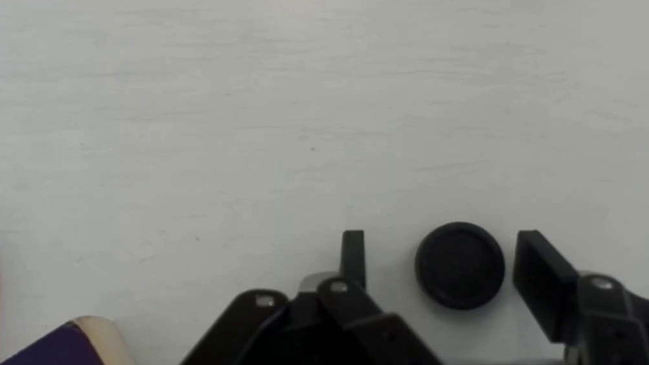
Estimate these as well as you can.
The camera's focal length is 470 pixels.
Can you tell how far the dark blue circle at (460, 267) is from the camera? 16.3 cm
For this image, is pixel (388, 227) less than 25 cm away from the camera? Yes
Which of these is closer to the viewer: pixel (349, 329) or pixel (12, 51)? Pixel (349, 329)
